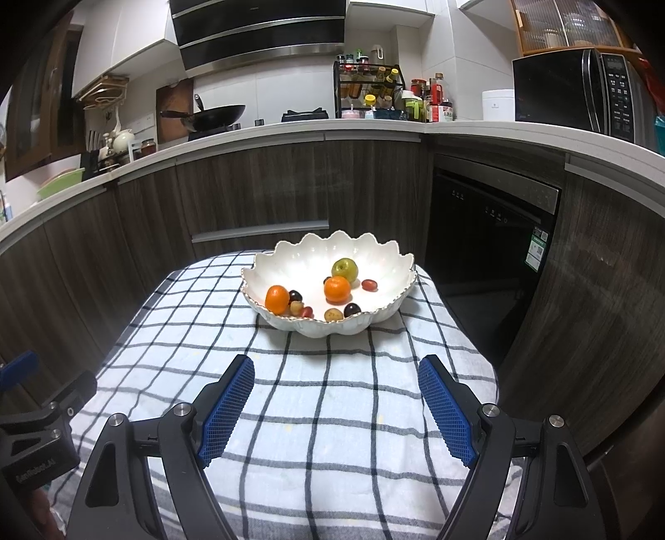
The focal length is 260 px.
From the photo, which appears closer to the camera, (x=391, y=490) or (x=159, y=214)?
(x=391, y=490)

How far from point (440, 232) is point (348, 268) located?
580 millimetres

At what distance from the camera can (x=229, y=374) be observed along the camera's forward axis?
93 mm

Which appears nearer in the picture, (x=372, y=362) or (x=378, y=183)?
(x=372, y=362)

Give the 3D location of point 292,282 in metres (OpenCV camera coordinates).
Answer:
(-0.084, -0.008, 0.485)

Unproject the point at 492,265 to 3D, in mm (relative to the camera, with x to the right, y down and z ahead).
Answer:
(404, -55, 573)

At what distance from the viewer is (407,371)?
0.29 meters

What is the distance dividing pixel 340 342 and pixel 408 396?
0.418 feet

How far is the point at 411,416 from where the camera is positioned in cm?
24.0

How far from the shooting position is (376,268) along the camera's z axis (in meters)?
0.48

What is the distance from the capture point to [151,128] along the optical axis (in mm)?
1045

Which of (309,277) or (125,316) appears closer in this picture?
(309,277)

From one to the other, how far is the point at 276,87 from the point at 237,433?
1.53 m

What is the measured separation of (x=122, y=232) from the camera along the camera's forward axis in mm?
865

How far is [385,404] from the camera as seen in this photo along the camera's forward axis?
26.1 cm

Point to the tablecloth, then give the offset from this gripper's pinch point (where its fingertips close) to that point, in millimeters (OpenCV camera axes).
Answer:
[333,395], offset (-5, 90, 149)

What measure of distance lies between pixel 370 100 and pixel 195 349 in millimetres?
1207

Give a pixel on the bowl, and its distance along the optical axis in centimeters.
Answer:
[291,262], 50.4 centimeters

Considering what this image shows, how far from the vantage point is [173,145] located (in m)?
1.14
